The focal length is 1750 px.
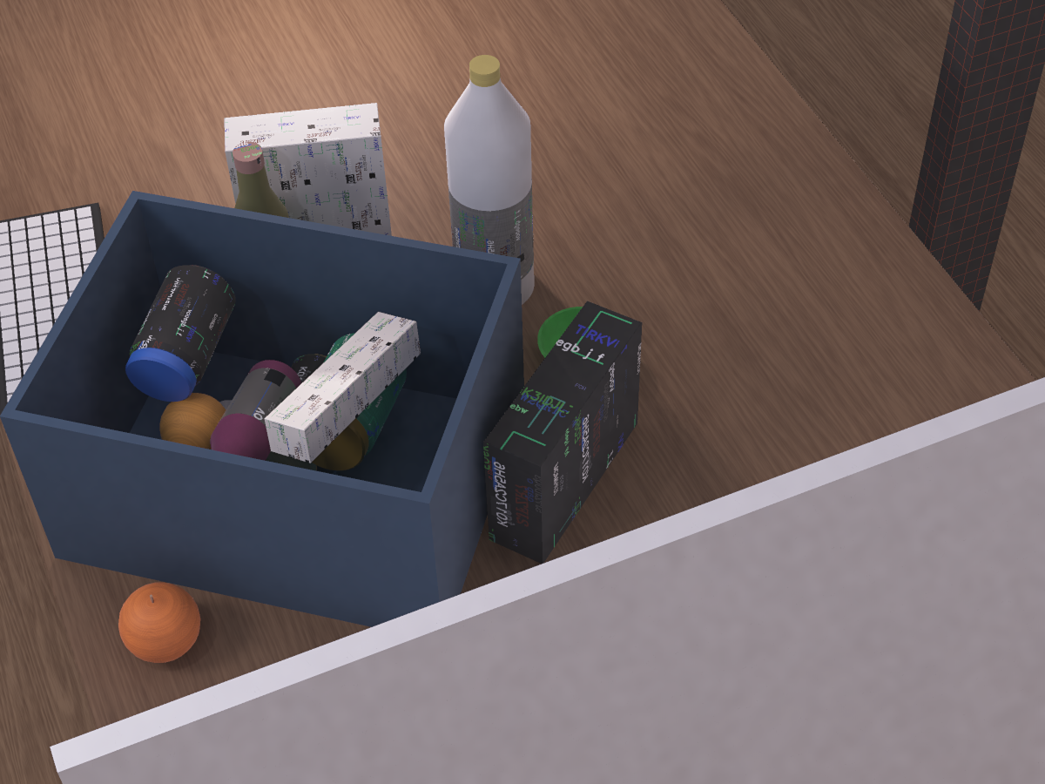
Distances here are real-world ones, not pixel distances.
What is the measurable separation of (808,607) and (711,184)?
0.799 meters

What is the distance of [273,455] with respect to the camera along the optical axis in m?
1.751

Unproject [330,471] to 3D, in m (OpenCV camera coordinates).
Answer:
(-0.196, 0.081, 1.789)

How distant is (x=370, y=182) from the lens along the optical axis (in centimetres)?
186.8

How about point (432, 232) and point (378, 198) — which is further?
point (432, 232)

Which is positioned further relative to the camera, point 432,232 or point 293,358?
point 432,232

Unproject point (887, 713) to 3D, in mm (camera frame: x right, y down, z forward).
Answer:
(329, 289, 1582)

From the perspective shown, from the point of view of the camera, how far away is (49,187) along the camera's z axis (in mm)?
2076

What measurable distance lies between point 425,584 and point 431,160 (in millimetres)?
676

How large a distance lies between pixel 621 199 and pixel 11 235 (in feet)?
2.297

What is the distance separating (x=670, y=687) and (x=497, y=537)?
15.18 inches

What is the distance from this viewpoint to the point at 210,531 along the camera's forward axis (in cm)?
161.7

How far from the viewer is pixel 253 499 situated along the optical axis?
5.106 ft

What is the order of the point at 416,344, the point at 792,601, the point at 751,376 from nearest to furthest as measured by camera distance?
the point at 792,601 < the point at 416,344 < the point at 751,376

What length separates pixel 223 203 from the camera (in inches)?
80.80

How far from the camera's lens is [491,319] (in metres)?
1.626

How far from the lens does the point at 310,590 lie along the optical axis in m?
1.649
